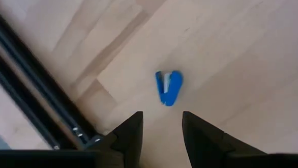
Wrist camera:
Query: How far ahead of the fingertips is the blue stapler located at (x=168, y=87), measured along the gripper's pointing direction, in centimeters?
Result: 6.8
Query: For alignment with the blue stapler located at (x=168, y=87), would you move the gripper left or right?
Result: right
